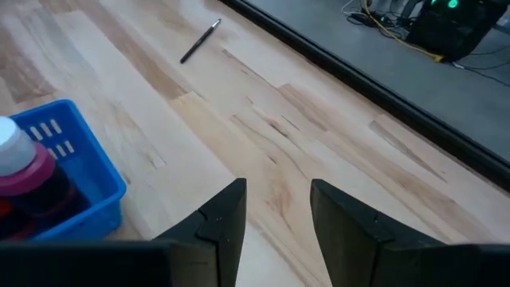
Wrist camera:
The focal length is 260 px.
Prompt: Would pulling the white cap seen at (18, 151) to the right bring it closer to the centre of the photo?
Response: yes

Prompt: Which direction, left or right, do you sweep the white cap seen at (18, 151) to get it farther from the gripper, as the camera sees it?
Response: left

